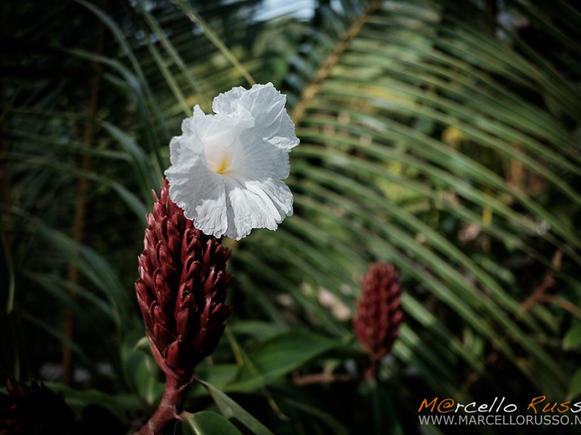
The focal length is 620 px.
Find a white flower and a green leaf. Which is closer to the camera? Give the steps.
White flower: pixel (235, 163), depth ~ 30.6 cm
Green leaf: pixel (280, 358), depth ~ 45.3 cm
Comparison: 30.6 < 45.3
Closer to the camera: white flower
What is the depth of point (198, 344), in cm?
31.4
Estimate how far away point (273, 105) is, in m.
0.305
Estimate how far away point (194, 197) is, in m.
0.288
